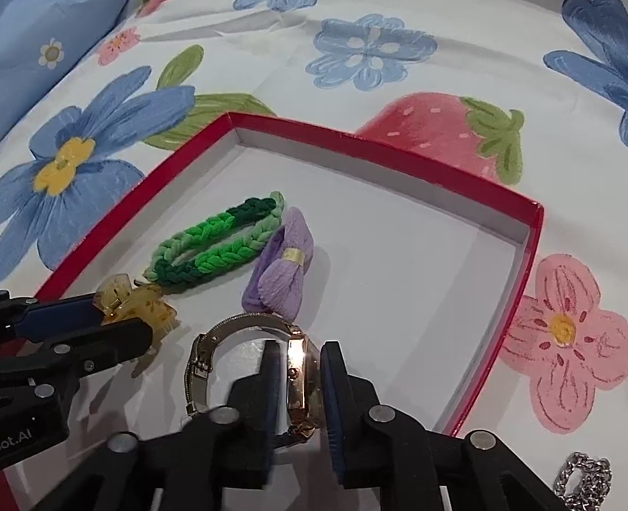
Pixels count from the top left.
Need depth of the rose-gold watch from the camera. Measure in centimeters. Format: JSON
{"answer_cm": 10.9}

Does the camera see the surface at (352, 502) from a shorter distance than the surface at (481, 125)? Format: JSON
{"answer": true}

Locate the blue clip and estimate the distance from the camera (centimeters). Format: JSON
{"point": null, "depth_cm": null}

Give the pixel coordinates of the clip. Format: JSON
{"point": [136, 307]}

